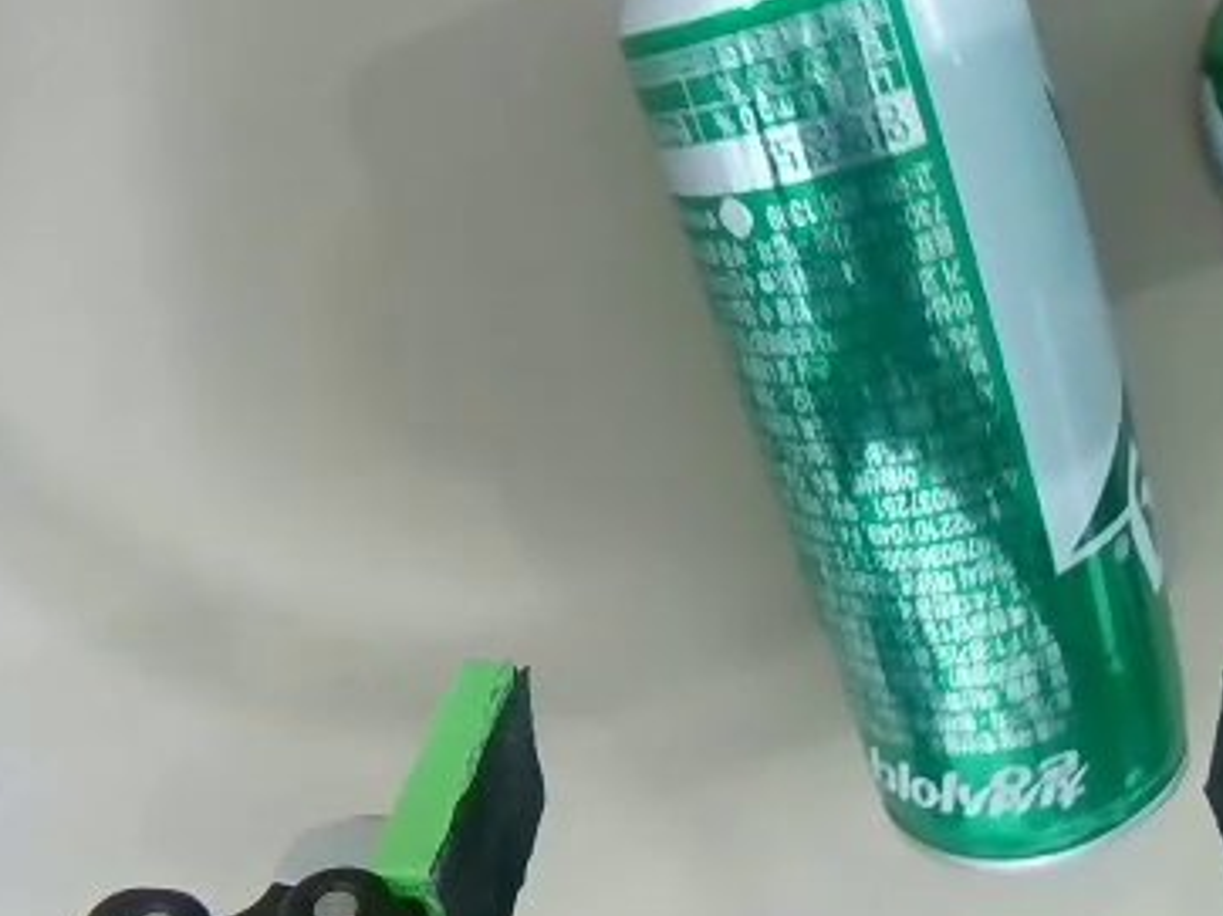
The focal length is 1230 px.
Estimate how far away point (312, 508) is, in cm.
18.4
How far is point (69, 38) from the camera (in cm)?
15.9
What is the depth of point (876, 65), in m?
0.133
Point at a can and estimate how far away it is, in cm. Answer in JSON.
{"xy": [842, 86], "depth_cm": 13.3}
